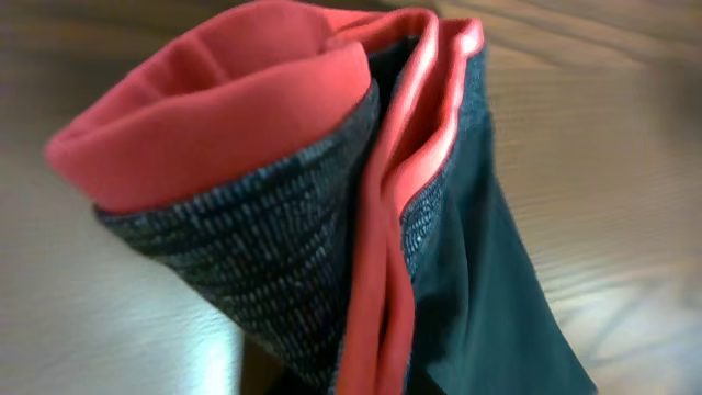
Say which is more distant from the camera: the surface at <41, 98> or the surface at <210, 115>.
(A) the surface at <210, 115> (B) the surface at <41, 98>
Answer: (B)
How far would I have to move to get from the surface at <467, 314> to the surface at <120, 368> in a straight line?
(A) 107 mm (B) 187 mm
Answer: (B)
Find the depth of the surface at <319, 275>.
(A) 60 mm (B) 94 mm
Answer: (B)
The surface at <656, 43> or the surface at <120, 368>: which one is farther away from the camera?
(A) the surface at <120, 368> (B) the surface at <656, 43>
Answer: (B)
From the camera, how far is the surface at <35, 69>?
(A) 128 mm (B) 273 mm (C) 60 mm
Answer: (A)
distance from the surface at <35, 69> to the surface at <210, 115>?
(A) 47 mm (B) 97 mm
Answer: (B)
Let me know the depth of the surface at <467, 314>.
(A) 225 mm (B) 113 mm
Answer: (A)
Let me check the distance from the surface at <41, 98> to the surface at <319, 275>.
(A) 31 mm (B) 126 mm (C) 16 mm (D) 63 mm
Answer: (B)
